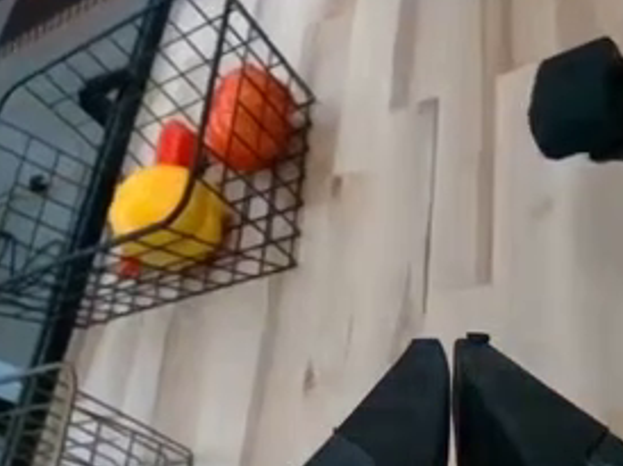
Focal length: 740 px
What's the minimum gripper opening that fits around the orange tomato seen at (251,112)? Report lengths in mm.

64 mm

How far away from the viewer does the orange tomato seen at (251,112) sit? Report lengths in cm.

55.2 cm

